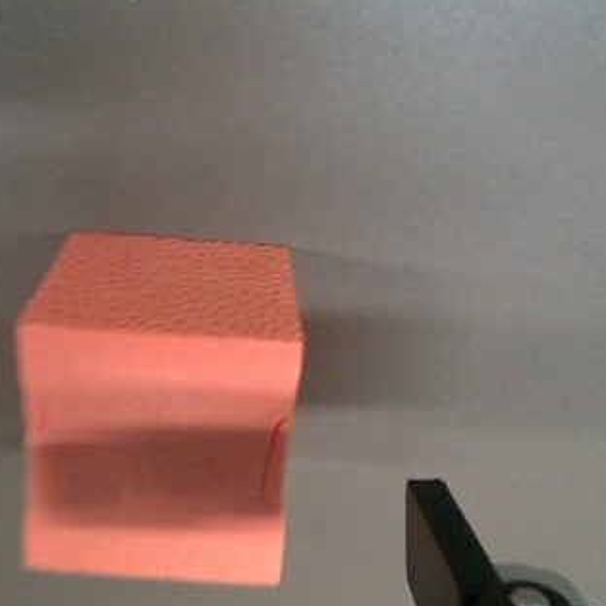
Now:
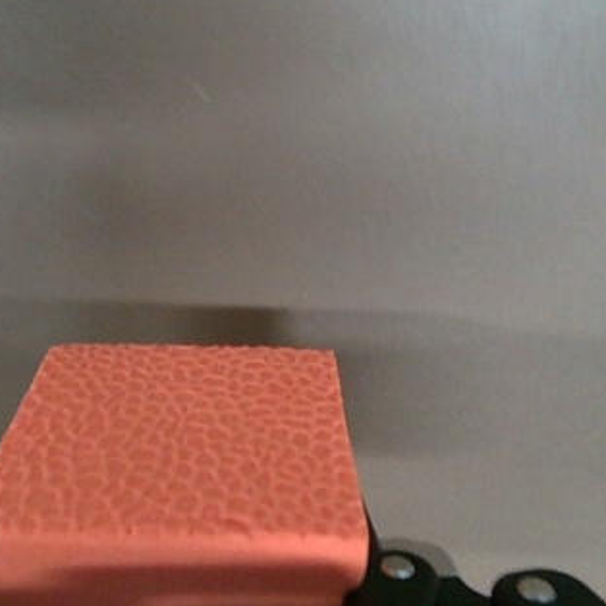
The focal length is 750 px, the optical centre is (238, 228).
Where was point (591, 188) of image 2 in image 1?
[480, 77]
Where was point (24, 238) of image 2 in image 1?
out of view
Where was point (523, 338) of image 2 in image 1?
[426, 214]
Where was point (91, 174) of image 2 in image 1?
[45, 65]
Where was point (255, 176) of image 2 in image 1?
[189, 66]
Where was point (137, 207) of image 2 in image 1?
[86, 95]
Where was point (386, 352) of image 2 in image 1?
[307, 227]
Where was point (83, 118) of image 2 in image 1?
[37, 13]
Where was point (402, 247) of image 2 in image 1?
[318, 131]
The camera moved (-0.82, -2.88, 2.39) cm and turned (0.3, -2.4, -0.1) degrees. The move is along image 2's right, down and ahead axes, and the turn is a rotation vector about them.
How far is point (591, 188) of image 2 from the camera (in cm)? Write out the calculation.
Same point in image 1: (480, 77)
Lens distortion: small
With the camera's turn undone = (480, 77) rotated by (-0.3, 2.4, 0.1) degrees = (515, 79)
Parallax in y = 79 - 188 = -109 px
Pixels from centre = 79 - 228 = -149 px
Depth = (focal length * move down - pixels from centre * move ahead) / parallax = (750 * (-2.88) - (-149) * 2.39) / (-109) = (-2160 - (-356.11)) / (-109) = -1803.89 / (-109) = 16.5 cm
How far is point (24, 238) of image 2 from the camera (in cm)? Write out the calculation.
Same point in image 1: out of view, so can't triangulate
Estimated depth ~ 17.4 cm
